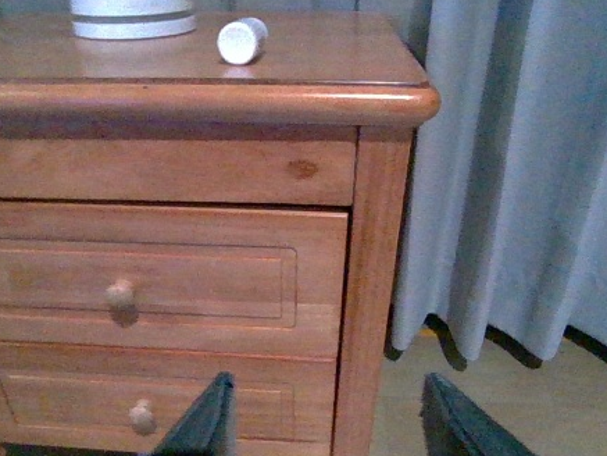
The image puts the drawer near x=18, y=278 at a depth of 482 mm.
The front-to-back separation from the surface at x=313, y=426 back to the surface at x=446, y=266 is 327 mm.
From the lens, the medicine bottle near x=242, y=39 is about 426 mm away.
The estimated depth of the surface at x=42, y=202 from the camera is 452 mm.
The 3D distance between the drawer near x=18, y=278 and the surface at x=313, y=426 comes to 318 mm.
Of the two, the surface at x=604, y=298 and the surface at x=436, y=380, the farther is the surface at x=604, y=298.
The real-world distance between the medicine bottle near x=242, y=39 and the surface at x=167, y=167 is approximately 112 mm.
